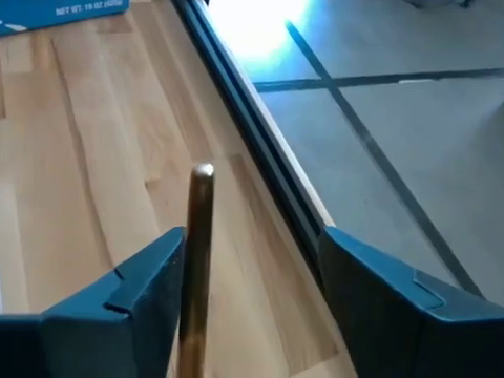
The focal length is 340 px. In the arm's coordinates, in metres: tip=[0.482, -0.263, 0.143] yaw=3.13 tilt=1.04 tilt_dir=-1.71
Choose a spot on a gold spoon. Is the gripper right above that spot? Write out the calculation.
Gold spoon: pixel (200, 242)
Going straight down, the gripper lands at: (192, 350)
Gap right in the picture ≈ -0.020 m (as if seen from straight overhead; perspective puts the point's pixel right of the landing spot)
Gap up in the picture ≈ -0.008 m (as if seen from straight overhead; perspective puts the point's pixel above the landing spot)
Picture right, in the arm's axes = (cos(yaw), sin(yaw)) = (cos(3.13), sin(3.13)) = (-1.000, 0.012)
Picture up, in the arm's axes = (-sin(yaw), cos(yaw)) = (-0.012, -1.000)
Move = gap right × picture right + gap up × picture up = -0.020 × (-1.000, 0.012) + (-0.008) × (-0.012, -1.000) = (0.020, 0.008) m
Goal = tip + move = (0.482, -0.263) + (0.020, 0.008) = (0.502, -0.255) m
Distance to move = √(0.020² + 0.008²) = 0.022 m
Lined up (within 0.02 m)? 0.022 ≥ 0.02, so no
